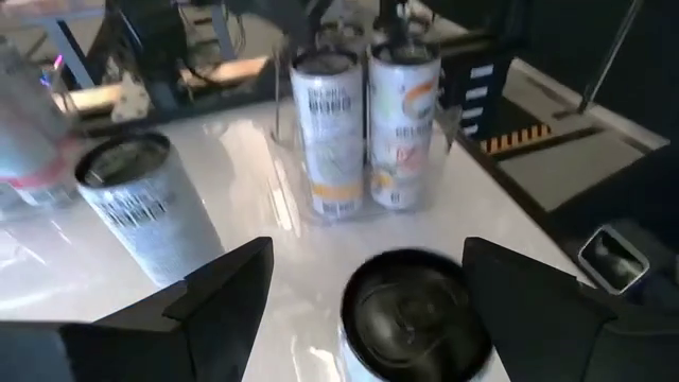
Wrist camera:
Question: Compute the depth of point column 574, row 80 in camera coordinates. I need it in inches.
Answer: Roughly 82.2in

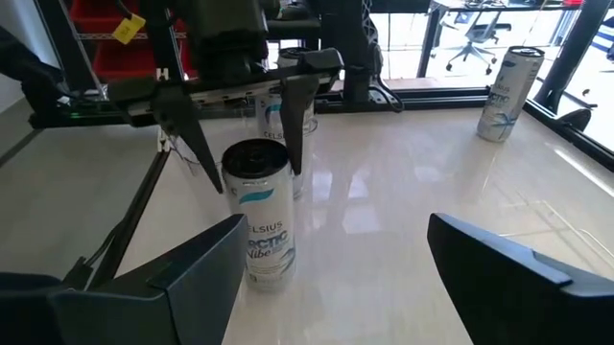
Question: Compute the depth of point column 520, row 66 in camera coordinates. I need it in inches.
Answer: Roughly 19.1in

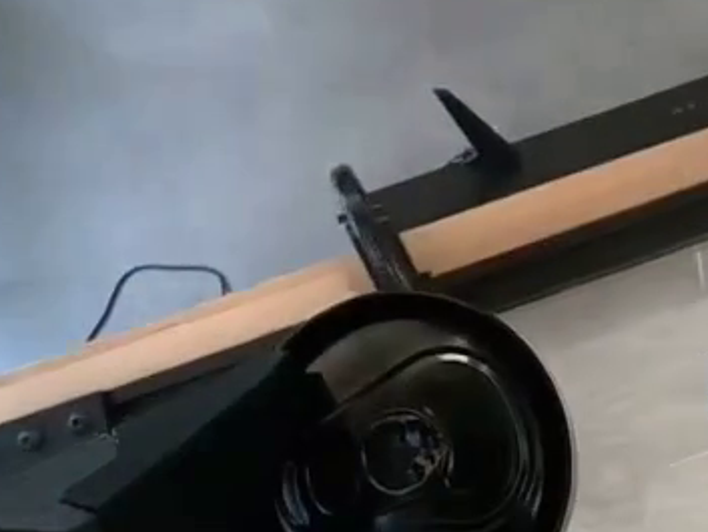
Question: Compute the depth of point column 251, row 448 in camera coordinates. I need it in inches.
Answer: Roughly 3.6in

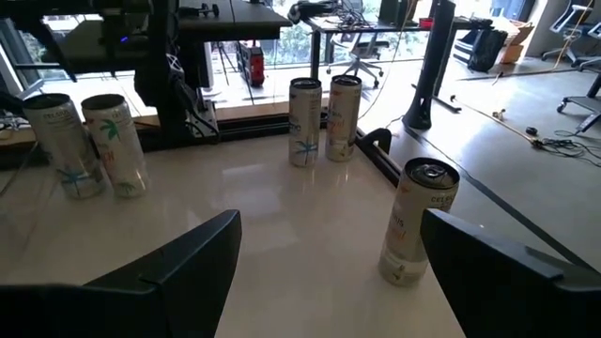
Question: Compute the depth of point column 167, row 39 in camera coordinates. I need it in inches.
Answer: Roughly 19.4in

